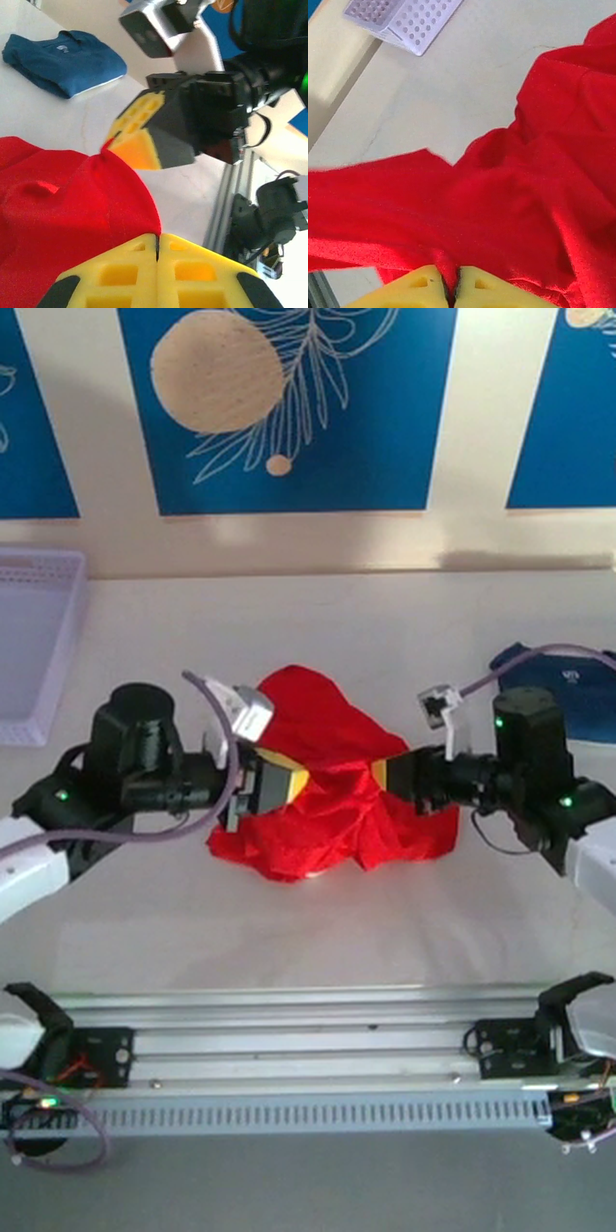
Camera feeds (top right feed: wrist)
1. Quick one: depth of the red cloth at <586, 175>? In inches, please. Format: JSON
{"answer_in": 8}
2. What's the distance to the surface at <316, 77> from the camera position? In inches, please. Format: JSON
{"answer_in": 28}
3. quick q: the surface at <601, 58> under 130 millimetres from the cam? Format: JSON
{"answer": false}
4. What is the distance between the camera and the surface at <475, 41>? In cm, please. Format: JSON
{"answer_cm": 49}
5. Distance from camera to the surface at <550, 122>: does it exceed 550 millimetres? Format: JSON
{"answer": false}
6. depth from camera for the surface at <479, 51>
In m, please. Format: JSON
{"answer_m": 0.48}
